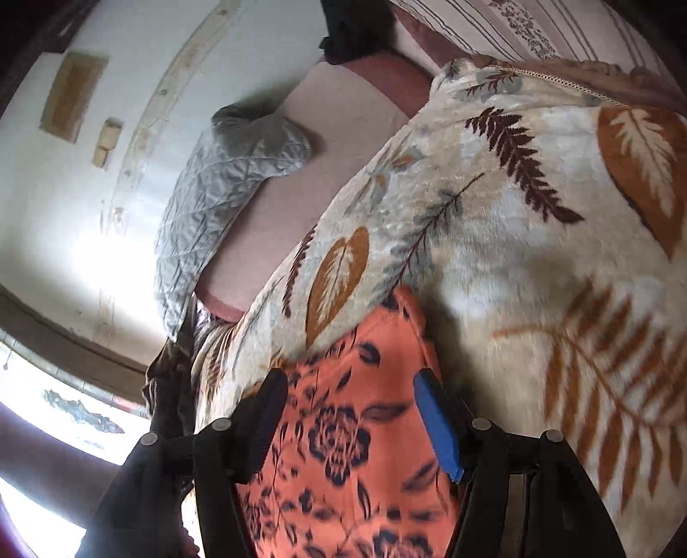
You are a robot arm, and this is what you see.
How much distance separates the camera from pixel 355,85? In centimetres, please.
It's about 37 centimetres away.
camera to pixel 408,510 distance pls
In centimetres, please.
12 centimetres.
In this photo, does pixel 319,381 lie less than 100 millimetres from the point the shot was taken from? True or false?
False.
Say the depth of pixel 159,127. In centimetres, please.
Around 50 centimetres.
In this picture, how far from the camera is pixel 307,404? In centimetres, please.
It's 26 centimetres away.
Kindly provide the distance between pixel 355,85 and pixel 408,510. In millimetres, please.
The distance is about 592 millimetres.
